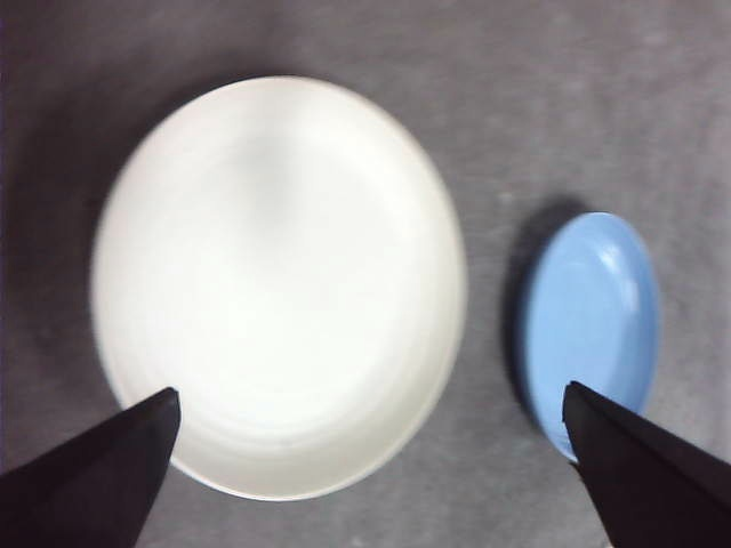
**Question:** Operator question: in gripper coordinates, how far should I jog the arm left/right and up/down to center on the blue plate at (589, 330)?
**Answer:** Right: 18 cm; down: 13 cm.

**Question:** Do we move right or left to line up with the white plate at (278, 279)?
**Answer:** Left.

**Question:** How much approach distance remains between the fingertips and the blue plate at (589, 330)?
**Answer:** 29 cm.

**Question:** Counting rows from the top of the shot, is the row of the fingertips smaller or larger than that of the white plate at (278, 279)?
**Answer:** Larger.

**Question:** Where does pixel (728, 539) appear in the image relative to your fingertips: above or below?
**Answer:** Below.

